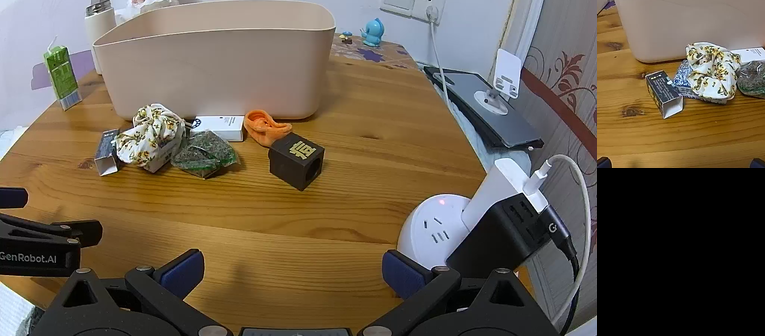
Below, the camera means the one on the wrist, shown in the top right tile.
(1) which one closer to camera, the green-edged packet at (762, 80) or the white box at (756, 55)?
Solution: the green-edged packet
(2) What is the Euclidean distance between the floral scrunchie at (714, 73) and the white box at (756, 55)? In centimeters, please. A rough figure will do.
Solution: 9 centimeters
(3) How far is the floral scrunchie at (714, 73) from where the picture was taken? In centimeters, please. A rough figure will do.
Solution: 22 centimeters
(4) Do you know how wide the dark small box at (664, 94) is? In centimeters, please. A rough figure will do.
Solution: 3 centimeters
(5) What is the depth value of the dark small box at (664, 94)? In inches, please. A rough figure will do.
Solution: 9 inches
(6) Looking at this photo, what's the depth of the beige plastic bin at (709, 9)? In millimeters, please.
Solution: 228 millimeters
